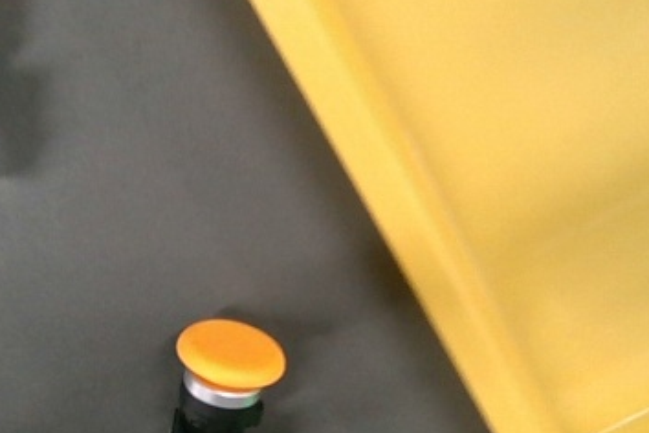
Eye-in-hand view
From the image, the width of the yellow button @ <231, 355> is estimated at 0.04m.
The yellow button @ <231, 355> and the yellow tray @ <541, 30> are 0.15m apart.
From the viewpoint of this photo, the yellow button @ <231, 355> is 0.25m away.
